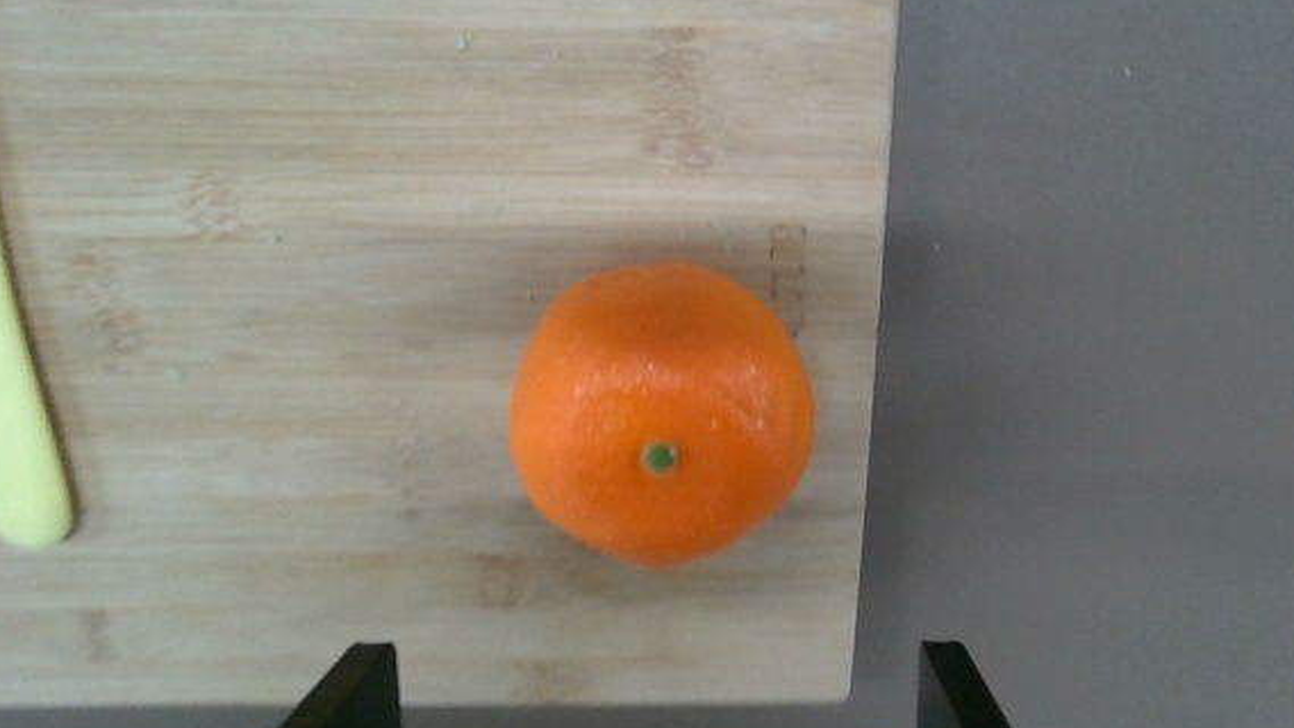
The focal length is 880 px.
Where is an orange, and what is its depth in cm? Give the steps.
Position in the image: (660, 431)
Opposite edges: (523, 357), (804, 470)
Size in the image = sqrt((804 - 523)^2 + (470 - 357)^2) = 303 px
Real size: about 7.1 cm
Distance from the camera = focal length * real size / size in the image = 880 * 7.1 / 303 = 20.6 cm
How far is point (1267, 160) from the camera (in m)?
0.25
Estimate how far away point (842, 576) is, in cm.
27.0
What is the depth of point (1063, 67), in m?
0.24
